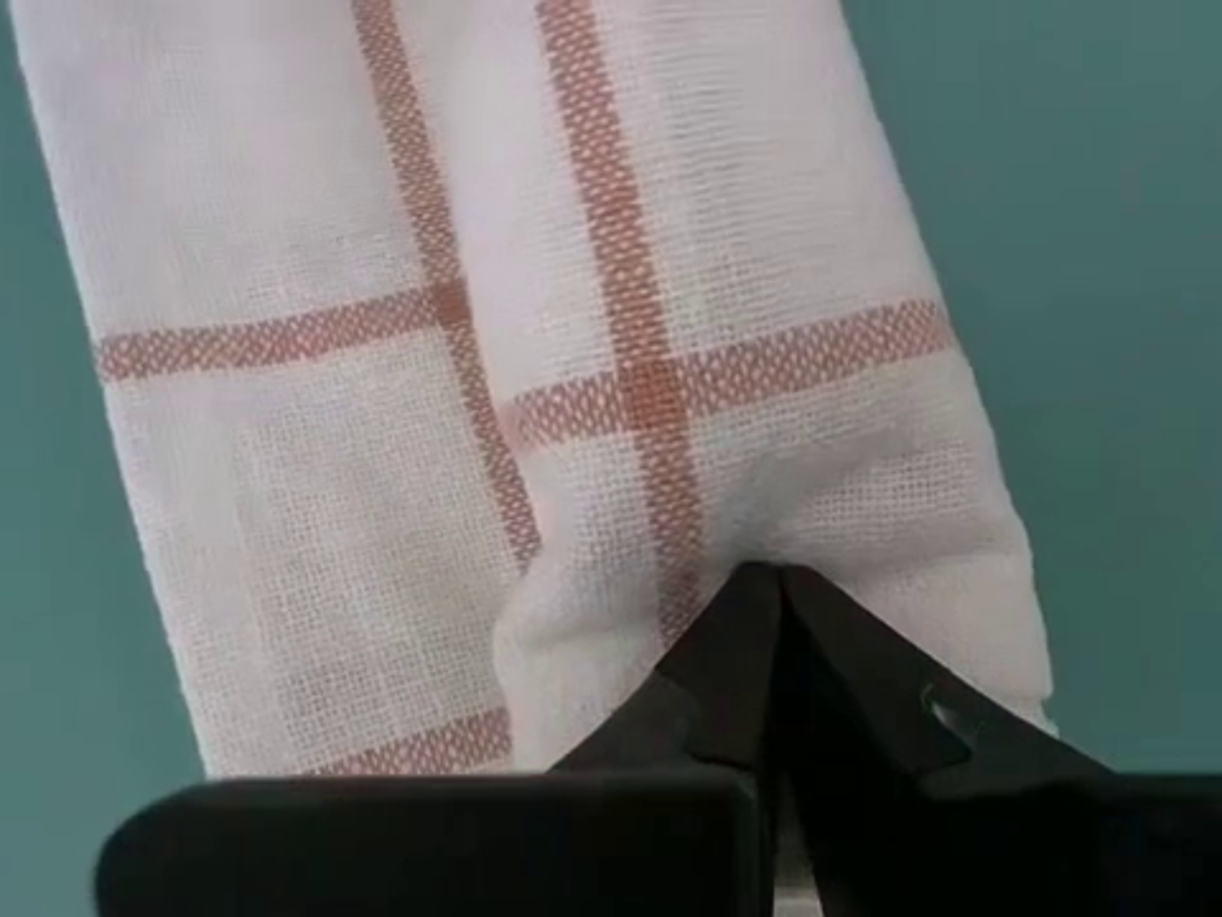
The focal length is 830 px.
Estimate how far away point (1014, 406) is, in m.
0.128
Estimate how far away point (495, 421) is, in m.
0.127
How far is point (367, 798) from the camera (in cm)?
3.5
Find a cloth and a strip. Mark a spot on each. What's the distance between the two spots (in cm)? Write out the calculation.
Cloth: pixel (530, 360), depth ≈ 11.2 cm
Strip: pixel (599, 154), depth ≈ 10.9 cm
Offset across the image ≈ 2.9 cm
Depth offset = 11.2 - 10.9 = 0.3 cm
Total distance = sqrt(offset across the image^2 + depth offset^2) = sqrt(2.9^2 + 0.3^2) = 2.9 cm
